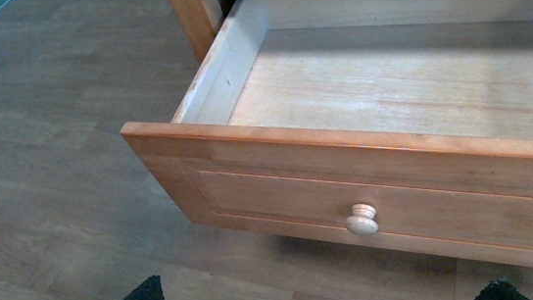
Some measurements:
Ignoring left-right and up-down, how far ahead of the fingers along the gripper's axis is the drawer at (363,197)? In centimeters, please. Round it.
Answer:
17
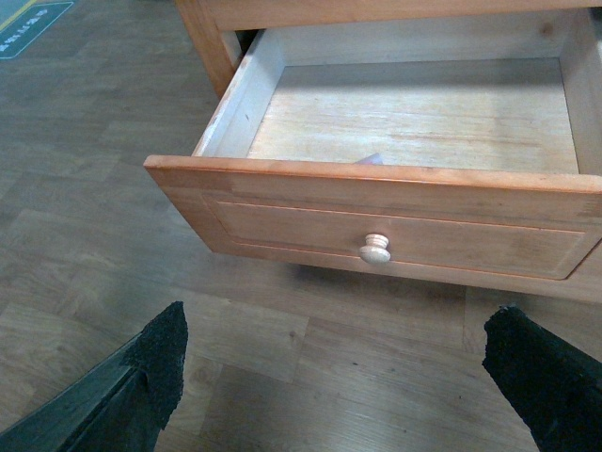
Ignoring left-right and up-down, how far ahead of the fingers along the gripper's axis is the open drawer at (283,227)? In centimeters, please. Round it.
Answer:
20
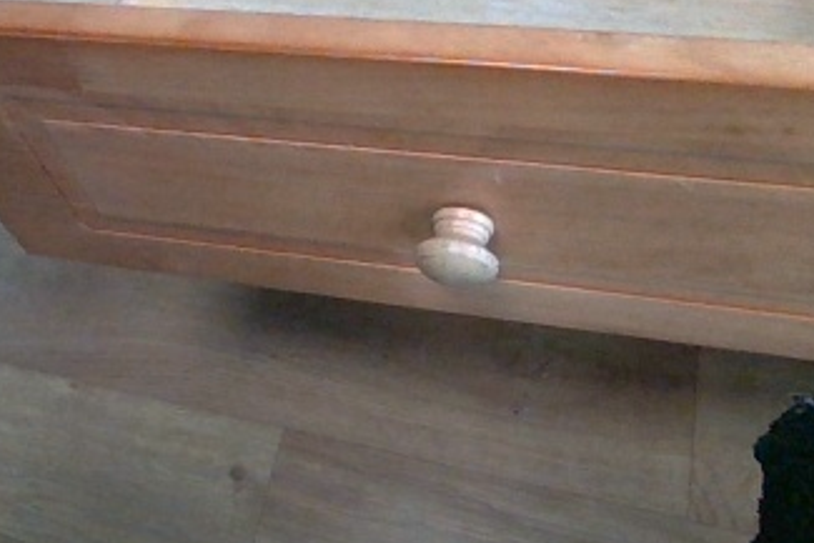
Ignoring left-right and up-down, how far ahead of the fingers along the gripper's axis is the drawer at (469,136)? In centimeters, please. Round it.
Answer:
16
